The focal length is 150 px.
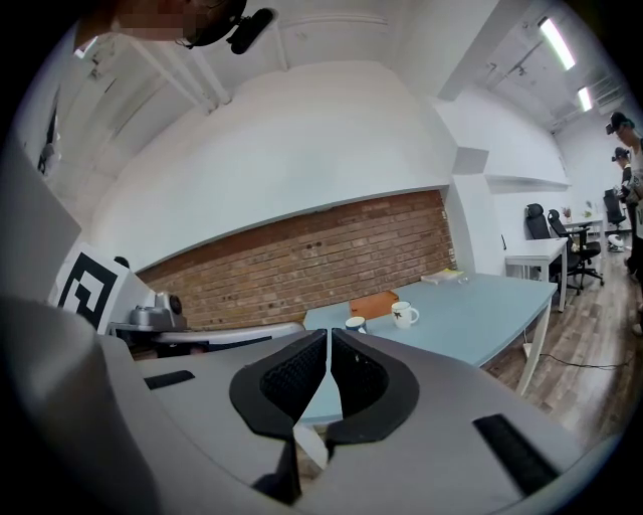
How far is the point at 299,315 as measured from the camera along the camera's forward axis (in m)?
1.048

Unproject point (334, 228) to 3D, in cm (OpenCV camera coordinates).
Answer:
(5.5, -19.5, 104.2)

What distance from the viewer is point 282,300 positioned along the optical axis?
105.1cm

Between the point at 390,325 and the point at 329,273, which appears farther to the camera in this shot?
the point at 329,273

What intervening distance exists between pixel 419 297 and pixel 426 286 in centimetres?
17.7

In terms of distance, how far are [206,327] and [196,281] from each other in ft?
1.374

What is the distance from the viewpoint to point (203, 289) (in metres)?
1.067

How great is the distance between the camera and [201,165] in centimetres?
91.6

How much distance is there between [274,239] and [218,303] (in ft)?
2.353

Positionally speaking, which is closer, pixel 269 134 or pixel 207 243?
pixel 269 134

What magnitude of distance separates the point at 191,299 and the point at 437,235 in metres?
2.145

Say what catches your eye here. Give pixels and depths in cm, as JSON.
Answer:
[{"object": "white cup", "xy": [404, 314], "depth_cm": 50.8}, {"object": "blue cup", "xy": [355, 325], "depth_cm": 49.6}]

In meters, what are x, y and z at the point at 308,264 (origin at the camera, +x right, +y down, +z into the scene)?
(-0.119, 0.050, 1.047)

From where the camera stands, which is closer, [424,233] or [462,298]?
[462,298]

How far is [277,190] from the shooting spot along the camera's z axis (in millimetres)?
910

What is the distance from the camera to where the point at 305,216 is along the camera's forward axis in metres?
1.045

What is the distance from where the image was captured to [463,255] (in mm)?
929

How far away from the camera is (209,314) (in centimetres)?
106.6
